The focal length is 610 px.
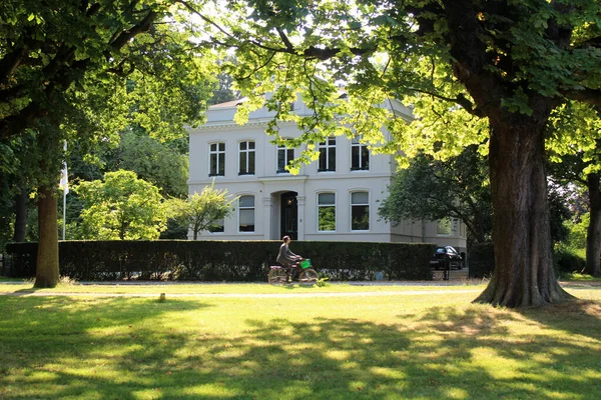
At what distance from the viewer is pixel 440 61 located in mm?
11031

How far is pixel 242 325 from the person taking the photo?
1010cm

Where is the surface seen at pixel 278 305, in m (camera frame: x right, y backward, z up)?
(-0.47, -13.19, -2.29)

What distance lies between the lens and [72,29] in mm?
9352

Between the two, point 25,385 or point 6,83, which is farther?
point 6,83

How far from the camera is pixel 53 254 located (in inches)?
773

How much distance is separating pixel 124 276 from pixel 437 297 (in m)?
15.1

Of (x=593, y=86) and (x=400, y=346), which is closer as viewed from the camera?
(x=400, y=346)

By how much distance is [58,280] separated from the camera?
20.3 meters

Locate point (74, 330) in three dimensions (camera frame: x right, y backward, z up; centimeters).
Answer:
(-361, -971, -209)

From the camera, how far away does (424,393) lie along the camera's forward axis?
18.7 ft

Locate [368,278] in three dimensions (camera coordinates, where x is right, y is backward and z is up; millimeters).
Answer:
(2685, -24156, -3123)

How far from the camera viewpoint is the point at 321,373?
661 cm

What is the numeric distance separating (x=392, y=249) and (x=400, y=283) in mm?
2522

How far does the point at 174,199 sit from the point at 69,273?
334 inches

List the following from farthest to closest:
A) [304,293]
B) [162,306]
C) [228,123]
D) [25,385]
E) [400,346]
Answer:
[228,123]
[304,293]
[162,306]
[400,346]
[25,385]

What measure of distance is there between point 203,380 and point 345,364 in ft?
5.49

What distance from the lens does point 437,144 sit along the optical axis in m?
26.5

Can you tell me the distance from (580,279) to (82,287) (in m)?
20.3

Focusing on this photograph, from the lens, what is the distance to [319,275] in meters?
23.2

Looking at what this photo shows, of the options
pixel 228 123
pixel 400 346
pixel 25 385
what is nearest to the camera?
pixel 25 385

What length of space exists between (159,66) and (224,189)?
2320 cm

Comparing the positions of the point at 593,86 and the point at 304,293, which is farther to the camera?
the point at 304,293
